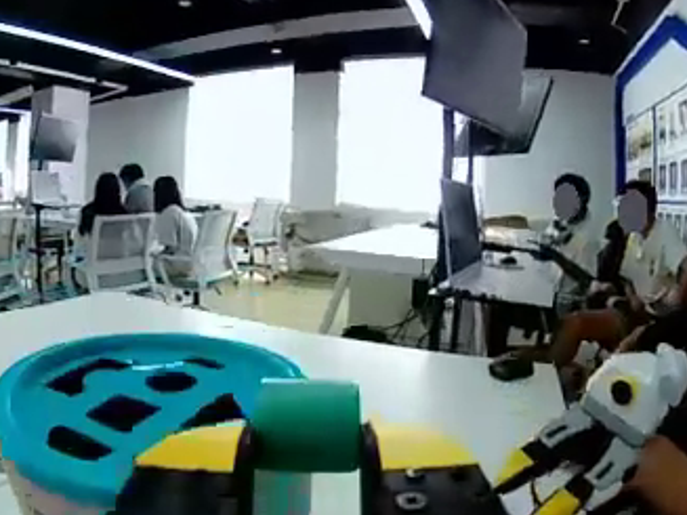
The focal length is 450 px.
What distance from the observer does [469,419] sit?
0.61 meters

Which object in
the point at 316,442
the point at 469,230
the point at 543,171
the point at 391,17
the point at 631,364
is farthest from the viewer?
the point at 543,171

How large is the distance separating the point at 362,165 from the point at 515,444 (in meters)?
4.57

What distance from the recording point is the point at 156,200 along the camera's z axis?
2875 millimetres

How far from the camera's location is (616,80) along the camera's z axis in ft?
12.84

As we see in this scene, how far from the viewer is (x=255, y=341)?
35.44 inches

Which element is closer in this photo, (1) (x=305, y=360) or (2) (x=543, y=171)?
(1) (x=305, y=360)

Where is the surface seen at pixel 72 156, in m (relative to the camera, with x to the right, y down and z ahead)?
(-2.106, -0.775, 2.923)

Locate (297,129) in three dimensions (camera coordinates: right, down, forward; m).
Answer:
(-0.536, -1.526, 5.102)

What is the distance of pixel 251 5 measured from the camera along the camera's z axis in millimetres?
3721

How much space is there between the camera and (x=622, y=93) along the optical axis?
12.212 feet

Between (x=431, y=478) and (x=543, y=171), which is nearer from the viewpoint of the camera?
(x=431, y=478)

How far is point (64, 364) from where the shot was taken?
0.26 m

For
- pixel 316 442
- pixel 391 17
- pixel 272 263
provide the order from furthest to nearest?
1. pixel 272 263
2. pixel 391 17
3. pixel 316 442

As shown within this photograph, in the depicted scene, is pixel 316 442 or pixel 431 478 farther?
pixel 316 442

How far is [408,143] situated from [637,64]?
264.0cm

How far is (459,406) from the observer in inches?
25.71

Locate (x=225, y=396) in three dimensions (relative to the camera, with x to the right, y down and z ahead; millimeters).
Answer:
(-69, 85, 251)

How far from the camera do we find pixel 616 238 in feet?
7.75

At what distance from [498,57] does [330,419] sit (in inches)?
46.07

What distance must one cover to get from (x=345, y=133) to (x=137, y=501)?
16.657 feet

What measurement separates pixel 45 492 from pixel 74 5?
4503 millimetres

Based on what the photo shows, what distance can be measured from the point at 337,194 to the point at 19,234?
3488 mm
